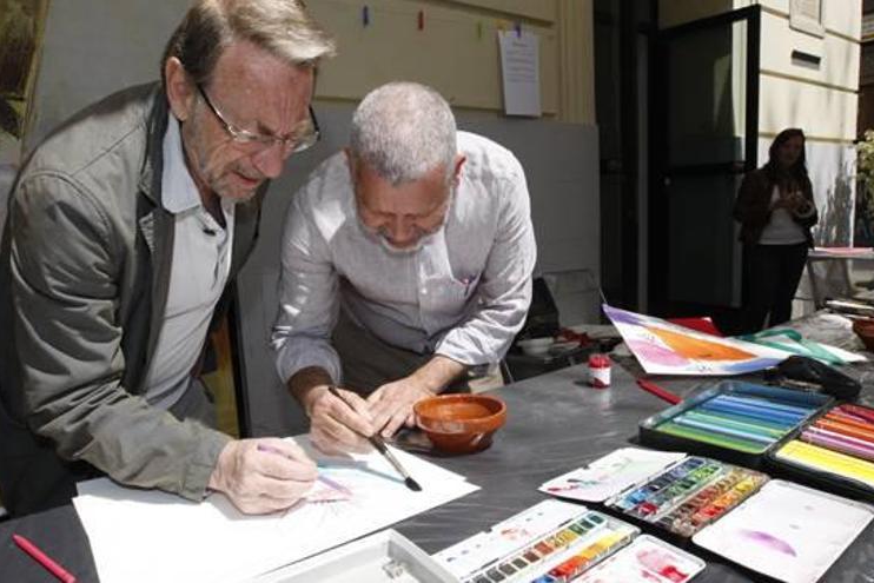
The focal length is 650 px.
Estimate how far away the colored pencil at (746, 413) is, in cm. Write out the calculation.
Opposite edges: (705, 402), (803, 418)
Actual size across the line of sight ≈ 16.1 cm
Size in pixels = sqrt((803 - 705)^2 + (418 - 402)^2) = 99 px
Depth = focal length * actual size / size in pixels = 650 * 16.1 / 99 = 105.7 cm
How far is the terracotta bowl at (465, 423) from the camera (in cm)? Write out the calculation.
Opposite edges: (415, 422), (506, 415)
Actual size across the line of sight ≈ 14.4 cm
Size in pixels = sqrt((506 - 415)^2 + (422 - 415)^2) = 91 px
Depth = focal length * actual size / size in pixels = 650 * 14.4 / 91 = 102.9 cm
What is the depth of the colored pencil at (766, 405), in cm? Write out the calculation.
Opposite edges: (716, 398), (811, 413)
Actual size across the line of sight ≈ 16.3 cm
Size in pixels = sqrt((811 - 716)^2 + (413 - 398)^2) = 96 px
Depth = focal length * actual size / size in pixels = 650 * 16.3 / 96 = 110.4 cm
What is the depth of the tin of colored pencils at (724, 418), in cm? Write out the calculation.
Opposite edges: (638, 440), (833, 401)
Actual size across the line of sight ≈ 30.5 cm
Size in pixels = sqrt((833 - 638)^2 + (440 - 401)^2) = 199 px
Depth = focal length * actual size / size in pixels = 650 * 30.5 / 199 = 99.6 cm
